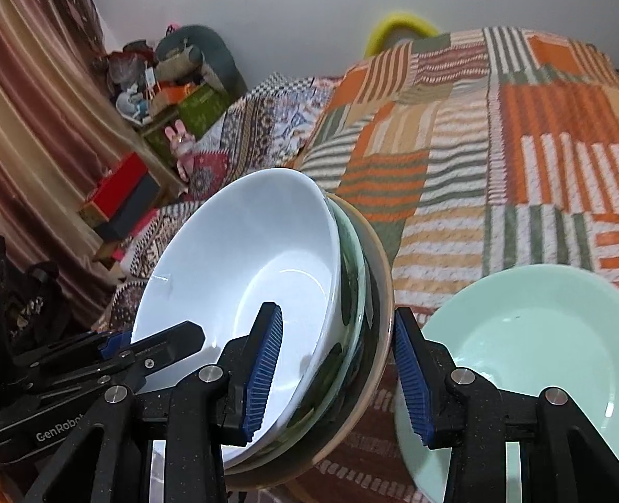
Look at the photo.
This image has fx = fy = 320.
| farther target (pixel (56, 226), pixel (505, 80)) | Pixel (56, 226). |
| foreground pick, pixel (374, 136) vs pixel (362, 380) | Pixel (362, 380). |
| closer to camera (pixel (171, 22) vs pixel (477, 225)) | Pixel (477, 225). |
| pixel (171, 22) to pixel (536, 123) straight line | 194.8 centimeters. |
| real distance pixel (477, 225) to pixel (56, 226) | 168.8 centimeters. |
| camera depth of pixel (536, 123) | 28.4 centimeters. |
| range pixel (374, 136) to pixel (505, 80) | 26.5 centimeters. |
